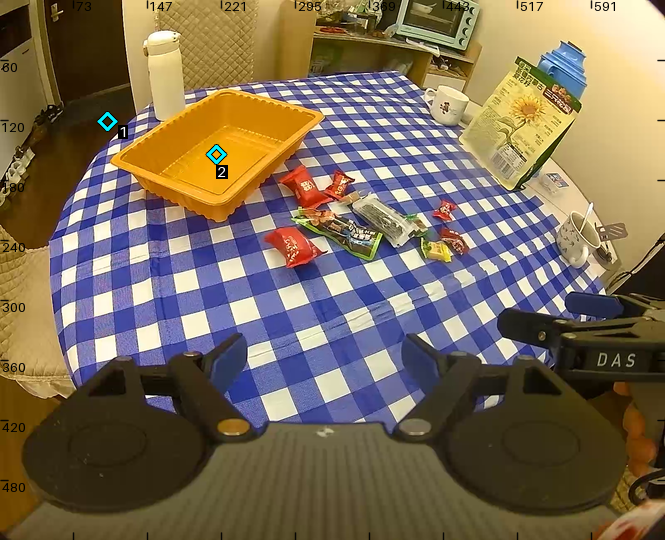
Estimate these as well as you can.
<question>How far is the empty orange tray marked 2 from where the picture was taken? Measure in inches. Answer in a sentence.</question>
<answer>Seen from the camera, the empty orange tray marked 2 lies at a depth of 18.4in.</answer>
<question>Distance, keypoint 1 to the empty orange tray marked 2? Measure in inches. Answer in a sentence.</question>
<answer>The estimated distance from the empty orange tray marked 2 to keypoint 1 is 87.2in.</answer>
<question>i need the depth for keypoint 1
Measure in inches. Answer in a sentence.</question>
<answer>The distance between the camera and keypoint 1 comes out to 70.4in.</answer>
